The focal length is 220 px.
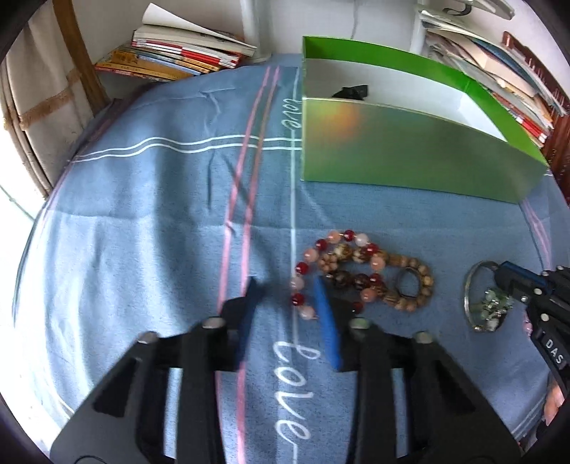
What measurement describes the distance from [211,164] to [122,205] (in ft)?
0.326

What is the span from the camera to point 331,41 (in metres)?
0.203

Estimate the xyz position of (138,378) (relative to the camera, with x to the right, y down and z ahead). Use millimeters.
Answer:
(-45, 46, 43)

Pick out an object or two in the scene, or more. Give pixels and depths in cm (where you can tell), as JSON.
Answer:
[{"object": "brown wood-bead bracelet", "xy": [409, 282]}, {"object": "blue striped cloth", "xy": [142, 221], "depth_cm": 15.5}]

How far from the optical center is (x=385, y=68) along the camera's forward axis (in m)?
0.222

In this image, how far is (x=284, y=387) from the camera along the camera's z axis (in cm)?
9.8

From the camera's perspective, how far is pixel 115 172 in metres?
0.197

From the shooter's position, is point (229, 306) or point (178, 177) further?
point (178, 177)

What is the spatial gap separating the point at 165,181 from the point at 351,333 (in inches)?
7.26

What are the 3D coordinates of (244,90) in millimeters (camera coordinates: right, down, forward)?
(-55, -186, 256)

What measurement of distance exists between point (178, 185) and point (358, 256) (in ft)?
0.510

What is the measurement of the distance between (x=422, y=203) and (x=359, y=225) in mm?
64

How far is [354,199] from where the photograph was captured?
159 millimetres

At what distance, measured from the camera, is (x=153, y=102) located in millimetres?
273

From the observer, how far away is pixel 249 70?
279mm

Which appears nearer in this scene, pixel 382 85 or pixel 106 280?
pixel 106 280

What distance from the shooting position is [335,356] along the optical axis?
64 mm
